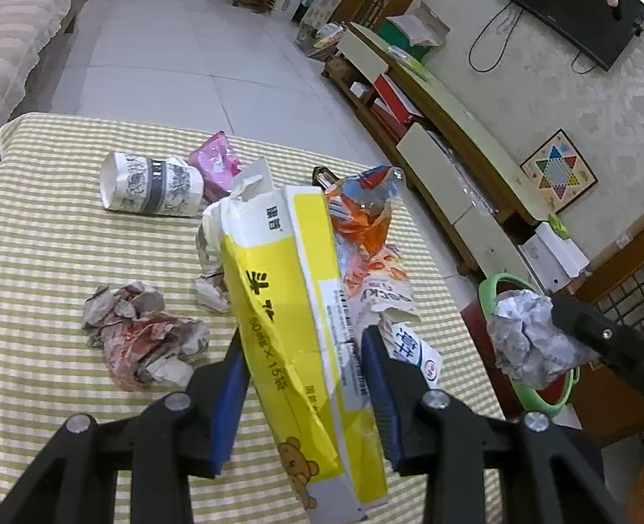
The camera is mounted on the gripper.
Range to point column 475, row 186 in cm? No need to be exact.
Roughly 128 cm
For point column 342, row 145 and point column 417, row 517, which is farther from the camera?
Point column 342, row 145
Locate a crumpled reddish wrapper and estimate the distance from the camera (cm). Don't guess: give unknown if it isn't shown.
column 144, row 334, 18 cm
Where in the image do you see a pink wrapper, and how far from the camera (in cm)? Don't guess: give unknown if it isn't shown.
column 216, row 161, 32 cm
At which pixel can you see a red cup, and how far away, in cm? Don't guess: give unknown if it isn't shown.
unknown
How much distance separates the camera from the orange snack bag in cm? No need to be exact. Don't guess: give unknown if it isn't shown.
Roughly 31 cm
